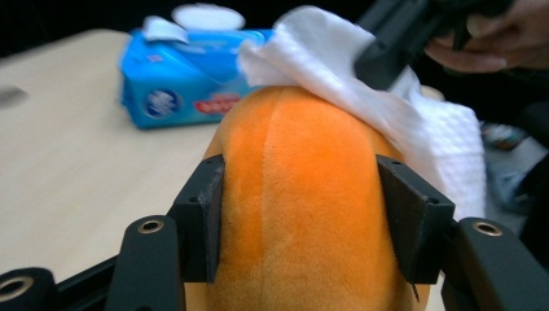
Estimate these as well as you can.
estimated depth of the orange plush toy near x=304, y=195	7.7 centimetres.
point x=298, y=207 camera depth	7.5 centimetres.
deeper of point x=56, y=38 and point x=329, y=121	Point x=56, y=38.
point x=52, y=87 camera distance	35.0 centimetres.
point x=408, y=22 z distance from camera	10.7 centimetres.
